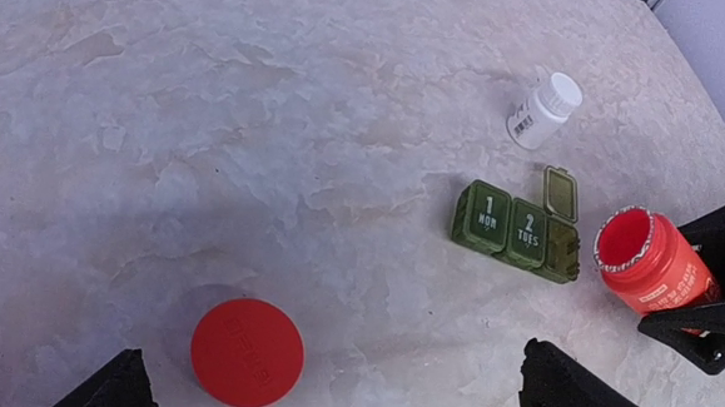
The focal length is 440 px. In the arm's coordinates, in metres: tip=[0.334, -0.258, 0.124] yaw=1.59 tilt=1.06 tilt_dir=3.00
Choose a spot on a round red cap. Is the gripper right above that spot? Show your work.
Round red cap: at (247, 350)
Spot straight below the gripper: (275, 394)
Error right in the picture ≈ -0.014 m
Error up in the picture ≈ 0.019 m
Picture right, in the arm's axes = (cos(yaw), sin(yaw)) = (cos(1.59), sin(1.59)) = (-0.019, 1.000)
Picture up, in the arm's axes = (-sin(yaw), cos(yaw)) = (-1.000, -0.019)
Move = error right · picture right + error up · picture up = -0.014 · (-0.019, 1.000) + 0.019 · (-1.000, -0.019) = (-0.019, -0.014) m
Target = tip + move = (0.334, -0.258) + (-0.019, -0.014) = (0.315, -0.272) m
Length of the move = √((-0.019)² + (-0.014)²) = 0.024 m
Lined up (within 0.02 m)? 0.024 ≥ 0.02, so no
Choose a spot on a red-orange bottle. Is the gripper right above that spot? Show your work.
Red-orange bottle: at (650, 266)
Spot straight below the gripper: (275, 394)
Error right in the picture ≈ 0.183 m
Error up in the picture ≈ 0.042 m
Picture right, in the arm's axes = (cos(yaw), sin(yaw)) = (cos(1.59), sin(1.59)) = (-0.019, 1.000)
Picture up, in the arm's axes = (-sin(yaw), cos(yaw)) = (-1.000, -0.019)
Move = error right · picture right + error up · picture up = 0.183 · (-0.019, 1.000) + 0.042 · (-1.000, -0.019) = (-0.045, 0.182) m
Target = tip + move = (0.334, -0.258) + (-0.045, 0.182) = (0.289, -0.076) m
Length of the move = √((-0.045)² + 0.182²) = 0.187 m
Lined up (within 0.02 m)? 0.187 ≥ 0.02, so no
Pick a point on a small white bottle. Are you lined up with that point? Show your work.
Small white bottle: at (552, 100)
Spot straight below the gripper: (275, 394)
Error right in the picture ≈ 0.175 m
Error up in the picture ≈ 0.174 m
Picture right, in the arm's axes = (cos(yaw), sin(yaw)) = (cos(1.59), sin(1.59)) = (-0.019, 1.000)
Picture up, in the arm's axes = (-sin(yaw), cos(yaw)) = (-1.000, -0.019)
Move = error right · picture right + error up · picture up = 0.175 · (-0.019, 1.000) + 0.174 · (-1.000, -0.019) = (-0.177, 0.172) m
Target = tip + move = (0.334, -0.258) + (-0.177, 0.172) = (0.157, -0.086) m
Length of the move = √((-0.177)² + 0.172²) = 0.247 m
Lined up (within 0.02 m)? 0.247 ≥ 0.02, so no
